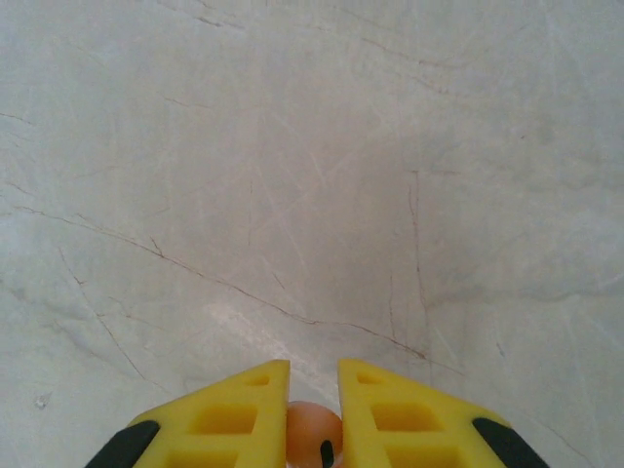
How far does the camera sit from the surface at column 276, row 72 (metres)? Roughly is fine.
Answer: 0.12 m
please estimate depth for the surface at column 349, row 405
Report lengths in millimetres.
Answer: 68 mm
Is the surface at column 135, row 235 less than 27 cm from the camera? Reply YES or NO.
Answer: YES
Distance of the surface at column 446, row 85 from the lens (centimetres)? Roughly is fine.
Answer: 11 cm
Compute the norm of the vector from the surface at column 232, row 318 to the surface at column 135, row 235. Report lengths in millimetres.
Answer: 47 mm
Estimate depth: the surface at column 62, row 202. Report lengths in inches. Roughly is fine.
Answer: 6 in
